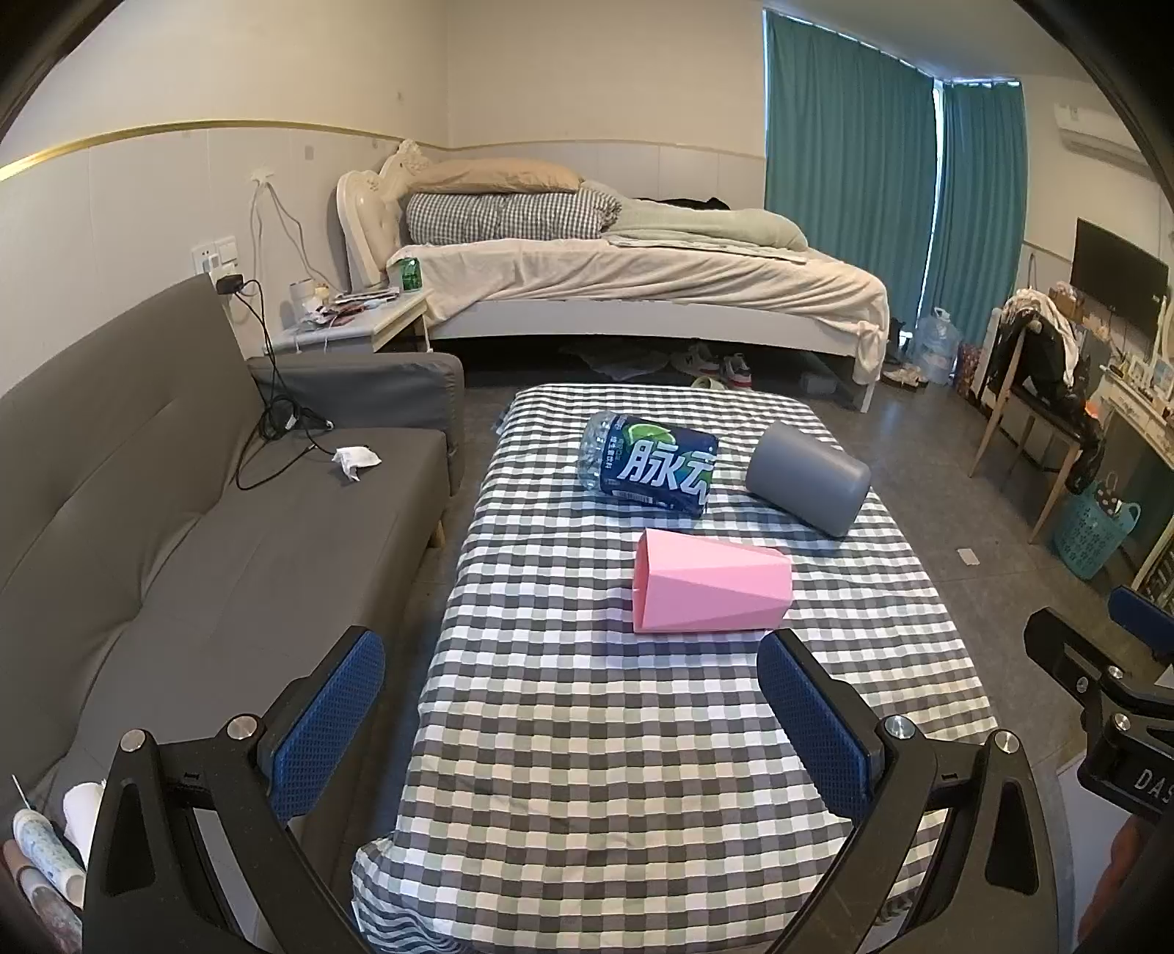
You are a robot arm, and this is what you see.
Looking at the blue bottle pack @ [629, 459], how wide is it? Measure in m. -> 0.067
